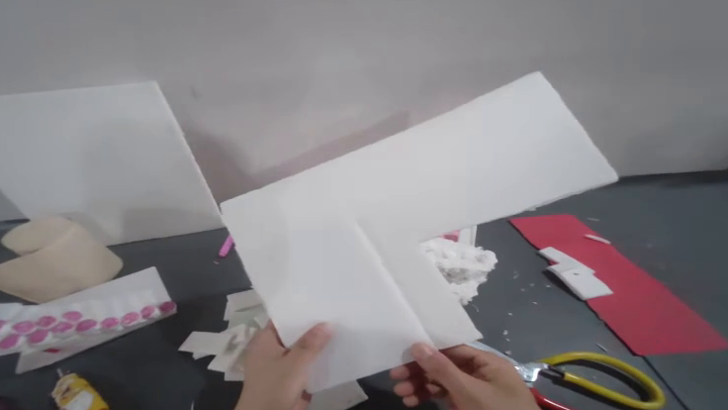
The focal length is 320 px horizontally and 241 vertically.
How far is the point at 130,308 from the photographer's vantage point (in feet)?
1.180

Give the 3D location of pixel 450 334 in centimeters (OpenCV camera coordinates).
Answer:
(7.1, 14.2, 25.6)

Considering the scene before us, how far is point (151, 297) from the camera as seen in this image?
0.389 meters

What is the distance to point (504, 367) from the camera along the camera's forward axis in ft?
0.788

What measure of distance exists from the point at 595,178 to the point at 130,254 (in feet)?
2.073

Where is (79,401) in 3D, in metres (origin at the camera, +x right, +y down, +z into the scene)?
(-0.288, 0.262, 0.256)

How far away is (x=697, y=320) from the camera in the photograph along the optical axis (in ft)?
1.322

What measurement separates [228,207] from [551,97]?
1.041ft

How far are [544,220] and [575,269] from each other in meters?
0.145

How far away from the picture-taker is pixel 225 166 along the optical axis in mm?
524

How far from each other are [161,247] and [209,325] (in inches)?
9.37

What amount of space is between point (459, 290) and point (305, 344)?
0.805 ft

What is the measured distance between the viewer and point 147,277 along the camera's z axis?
43.2 cm

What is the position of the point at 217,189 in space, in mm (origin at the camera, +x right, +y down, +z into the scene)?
(-252, -34, 533)

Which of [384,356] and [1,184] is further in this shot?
[1,184]

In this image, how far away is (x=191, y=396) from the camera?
281 mm

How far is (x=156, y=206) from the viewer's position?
49.2 cm

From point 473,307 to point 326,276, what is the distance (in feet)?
0.781

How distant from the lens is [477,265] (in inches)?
16.93

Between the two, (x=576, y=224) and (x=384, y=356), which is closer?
(x=384, y=356)
